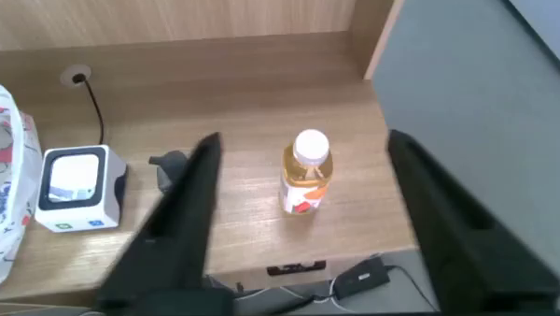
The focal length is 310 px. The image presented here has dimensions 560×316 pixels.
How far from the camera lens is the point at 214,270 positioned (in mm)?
447

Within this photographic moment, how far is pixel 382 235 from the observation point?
0.488 metres

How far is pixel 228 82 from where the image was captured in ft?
1.925

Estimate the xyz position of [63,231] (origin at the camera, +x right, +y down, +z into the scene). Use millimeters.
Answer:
(-316, 107, 441)

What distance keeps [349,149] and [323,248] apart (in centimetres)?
18.8

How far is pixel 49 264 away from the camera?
17.11 inches

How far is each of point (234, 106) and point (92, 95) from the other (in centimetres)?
26.0

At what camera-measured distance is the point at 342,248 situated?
0.472 m

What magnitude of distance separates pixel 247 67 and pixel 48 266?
466 mm

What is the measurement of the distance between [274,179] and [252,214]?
0.072 meters

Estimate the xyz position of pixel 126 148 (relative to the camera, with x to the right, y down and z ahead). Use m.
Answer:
(-0.263, -0.017, 0.521)

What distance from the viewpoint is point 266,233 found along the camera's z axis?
1.566ft

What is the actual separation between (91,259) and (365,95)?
0.550m

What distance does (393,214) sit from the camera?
0.505m

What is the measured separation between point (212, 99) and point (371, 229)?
0.363 m

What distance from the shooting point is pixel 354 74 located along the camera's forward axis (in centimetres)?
63.0

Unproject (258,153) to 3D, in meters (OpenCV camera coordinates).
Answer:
(-0.038, -0.007, 0.538)

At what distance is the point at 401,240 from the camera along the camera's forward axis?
0.486 m
